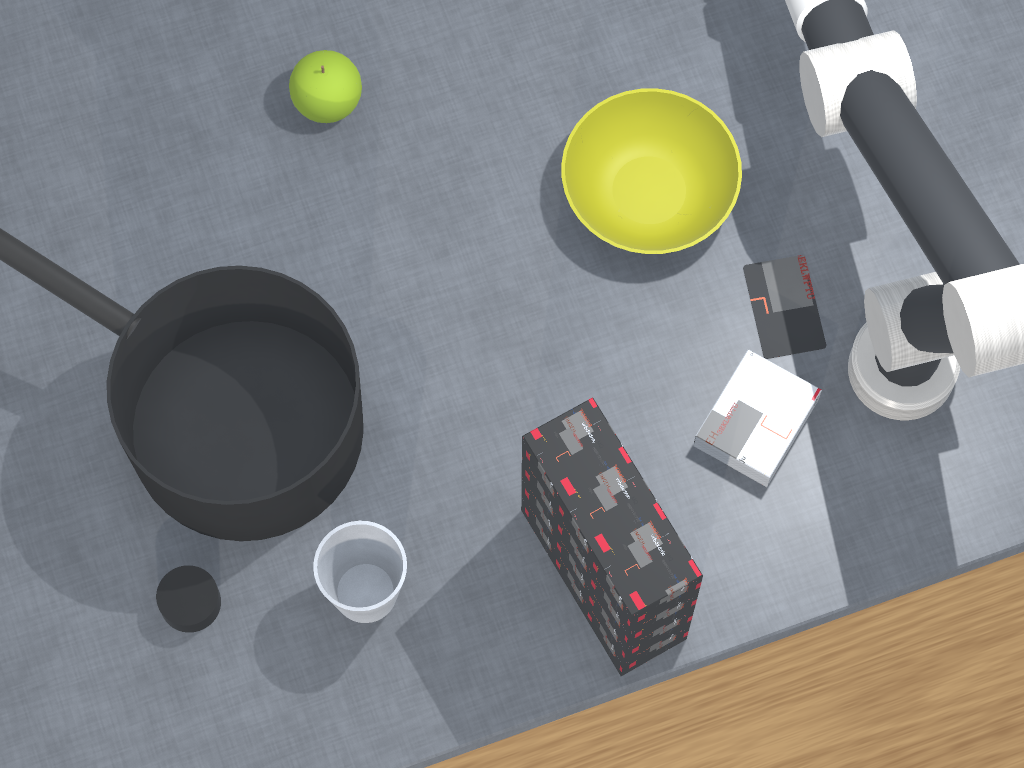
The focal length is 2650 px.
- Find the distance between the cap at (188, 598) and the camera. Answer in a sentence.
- It's 7.0 feet away.
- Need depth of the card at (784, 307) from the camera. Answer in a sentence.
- I'd estimate 7.3 feet.
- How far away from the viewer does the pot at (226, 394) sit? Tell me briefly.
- 7.2 feet from the camera.
